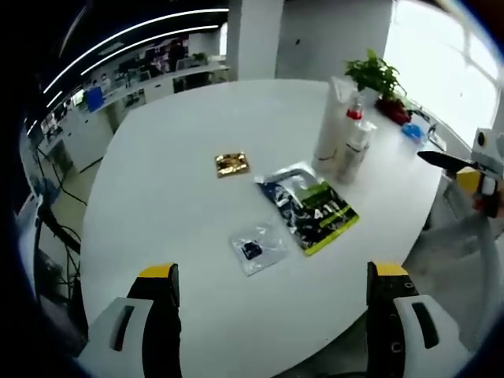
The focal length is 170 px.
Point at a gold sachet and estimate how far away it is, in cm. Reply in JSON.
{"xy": [231, 164], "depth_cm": 32.0}
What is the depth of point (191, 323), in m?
0.14
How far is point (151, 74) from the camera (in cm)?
224.5
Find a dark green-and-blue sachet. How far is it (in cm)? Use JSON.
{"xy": [309, 207], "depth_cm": 25.8}
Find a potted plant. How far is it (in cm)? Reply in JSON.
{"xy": [376, 75], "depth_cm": 60.9}
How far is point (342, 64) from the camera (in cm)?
178.3
